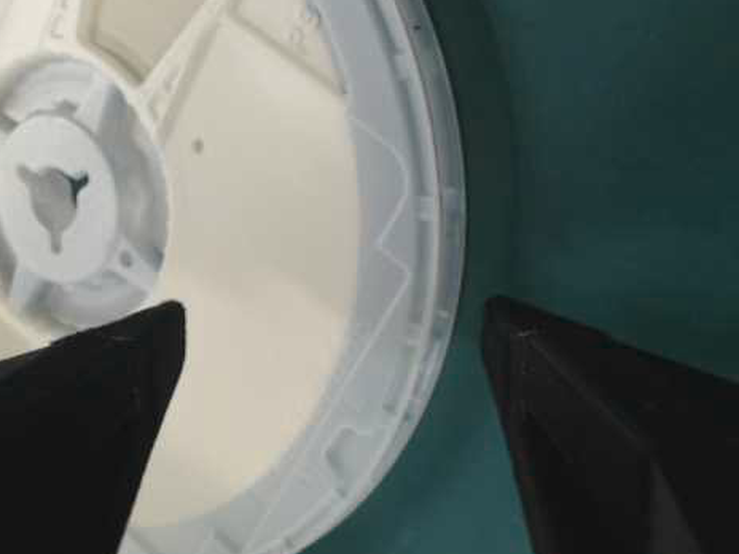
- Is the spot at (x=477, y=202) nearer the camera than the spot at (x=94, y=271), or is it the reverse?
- The spot at (x=477, y=202)
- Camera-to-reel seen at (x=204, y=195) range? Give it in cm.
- Approx. 19.8 centimeters
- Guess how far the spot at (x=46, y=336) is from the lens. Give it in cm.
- Approx. 22.5 centimeters
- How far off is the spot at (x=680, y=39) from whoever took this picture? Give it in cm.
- Approx. 15.5 centimeters
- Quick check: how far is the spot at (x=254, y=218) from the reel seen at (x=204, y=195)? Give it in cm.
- Approx. 1.2 centimeters
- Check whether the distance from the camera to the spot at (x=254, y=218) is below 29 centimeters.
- Yes
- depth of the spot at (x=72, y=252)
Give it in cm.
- Approx. 21.6 centimeters
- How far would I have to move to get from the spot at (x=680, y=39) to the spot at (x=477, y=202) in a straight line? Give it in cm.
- Approx. 4.1 centimeters
